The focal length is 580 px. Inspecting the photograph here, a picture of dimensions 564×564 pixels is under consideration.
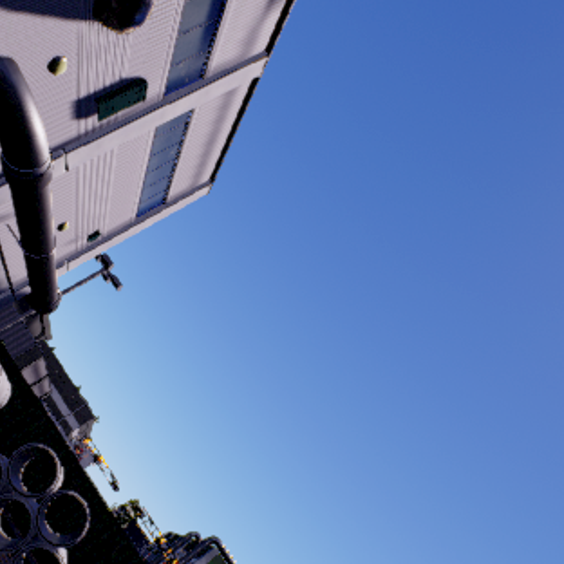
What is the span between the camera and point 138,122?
16785mm

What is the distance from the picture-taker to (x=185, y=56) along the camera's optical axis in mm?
16286

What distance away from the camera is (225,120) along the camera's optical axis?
2162 centimetres

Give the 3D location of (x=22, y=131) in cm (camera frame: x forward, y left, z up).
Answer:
(1155, 554, 321)

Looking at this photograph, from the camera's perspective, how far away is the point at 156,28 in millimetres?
14020

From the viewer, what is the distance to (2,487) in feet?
27.2

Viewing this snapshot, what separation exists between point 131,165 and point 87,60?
20.9ft

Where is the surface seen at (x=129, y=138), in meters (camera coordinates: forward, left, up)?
(17.23, 4.77, 4.37)

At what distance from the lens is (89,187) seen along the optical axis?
18.6 metres

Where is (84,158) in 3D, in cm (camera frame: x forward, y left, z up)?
(1633, 590, 364)

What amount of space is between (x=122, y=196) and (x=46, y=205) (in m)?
6.85

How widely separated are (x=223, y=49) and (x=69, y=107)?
5.23 m

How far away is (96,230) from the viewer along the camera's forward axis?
22168mm

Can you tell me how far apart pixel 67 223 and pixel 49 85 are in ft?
24.5

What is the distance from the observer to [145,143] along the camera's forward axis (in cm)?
1876

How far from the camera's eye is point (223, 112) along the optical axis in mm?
20968
